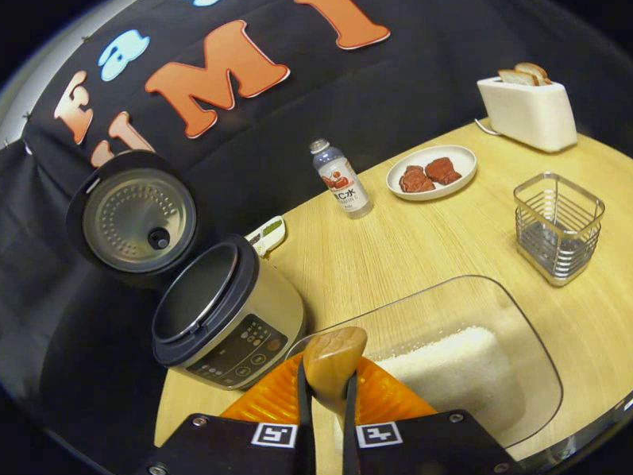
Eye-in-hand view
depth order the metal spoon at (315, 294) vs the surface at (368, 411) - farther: not in frame
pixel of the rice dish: (449, 350)
